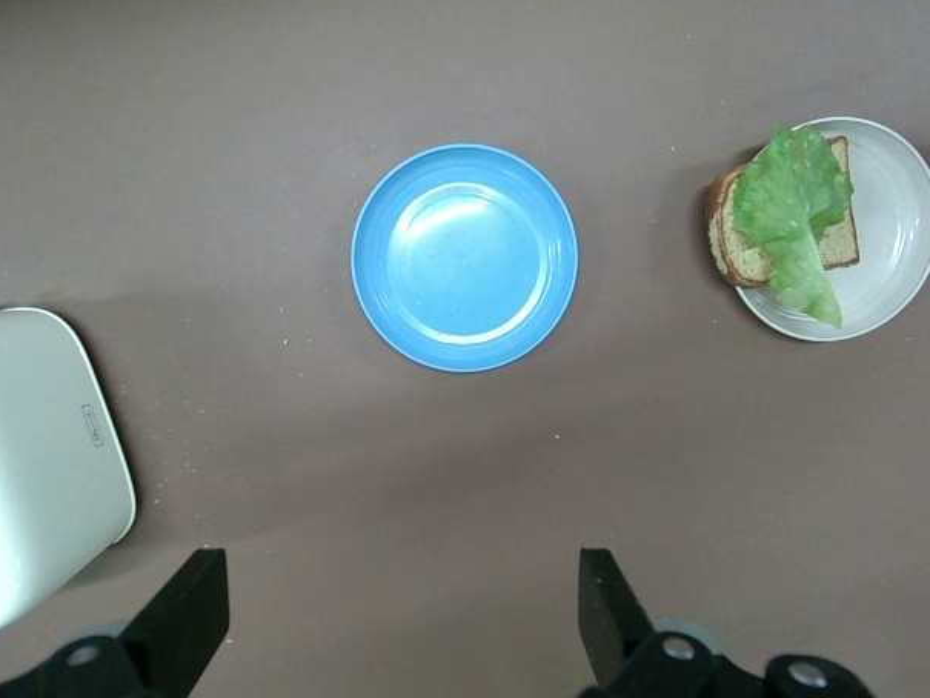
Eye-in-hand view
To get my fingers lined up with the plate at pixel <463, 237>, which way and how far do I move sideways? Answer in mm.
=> right: 28
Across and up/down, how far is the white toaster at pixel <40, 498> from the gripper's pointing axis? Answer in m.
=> left: 0.282; down: 0.079
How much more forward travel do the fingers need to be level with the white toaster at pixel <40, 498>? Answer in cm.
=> 25.7
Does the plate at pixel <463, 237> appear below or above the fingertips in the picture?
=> above
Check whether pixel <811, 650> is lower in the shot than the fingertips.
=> yes
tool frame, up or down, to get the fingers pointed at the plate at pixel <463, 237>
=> up
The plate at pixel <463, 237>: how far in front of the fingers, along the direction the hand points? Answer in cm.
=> 38.0
